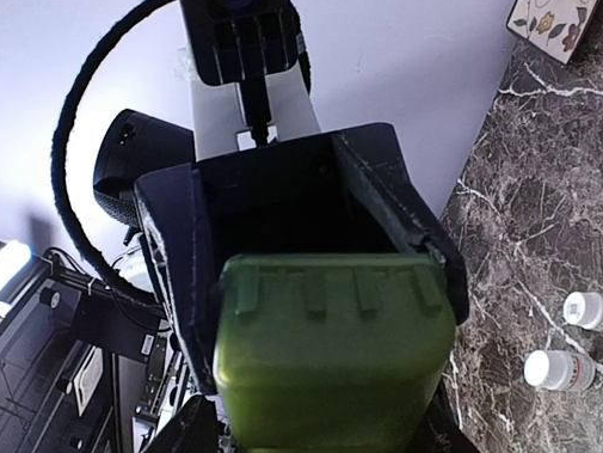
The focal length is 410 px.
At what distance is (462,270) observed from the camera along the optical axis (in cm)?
7.3

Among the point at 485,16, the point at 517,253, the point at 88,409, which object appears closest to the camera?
the point at 517,253

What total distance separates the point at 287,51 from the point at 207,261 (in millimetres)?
82

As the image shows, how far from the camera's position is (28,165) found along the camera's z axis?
2.298 feet

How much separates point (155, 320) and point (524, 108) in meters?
0.924

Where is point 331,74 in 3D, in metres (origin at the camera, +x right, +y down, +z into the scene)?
(0.047, -0.237, 0.610)

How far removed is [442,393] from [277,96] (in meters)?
0.473

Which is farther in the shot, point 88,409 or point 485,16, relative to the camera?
point 88,409

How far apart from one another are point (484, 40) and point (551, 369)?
1.701ft

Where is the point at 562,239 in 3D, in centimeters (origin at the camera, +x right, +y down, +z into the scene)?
(26.3, 1.6, 35.4)

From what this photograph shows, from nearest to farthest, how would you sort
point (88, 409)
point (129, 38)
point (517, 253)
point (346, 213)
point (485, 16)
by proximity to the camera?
1. point (346, 213)
2. point (517, 253)
3. point (485, 16)
4. point (129, 38)
5. point (88, 409)

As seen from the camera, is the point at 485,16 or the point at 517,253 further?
the point at 485,16

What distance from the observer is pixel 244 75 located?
0.132 metres

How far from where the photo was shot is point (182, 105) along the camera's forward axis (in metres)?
0.637

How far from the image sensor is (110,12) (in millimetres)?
558

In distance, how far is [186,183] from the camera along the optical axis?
0.382ft

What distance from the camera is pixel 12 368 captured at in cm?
346.9

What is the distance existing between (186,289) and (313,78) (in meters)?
0.592

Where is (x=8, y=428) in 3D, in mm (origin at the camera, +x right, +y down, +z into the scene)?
(-3186, 2242, 3318)

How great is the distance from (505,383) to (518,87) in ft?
1.280

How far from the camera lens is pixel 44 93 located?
627 millimetres

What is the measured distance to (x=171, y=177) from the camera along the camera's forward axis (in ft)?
0.397

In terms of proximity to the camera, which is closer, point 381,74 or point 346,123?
point 381,74
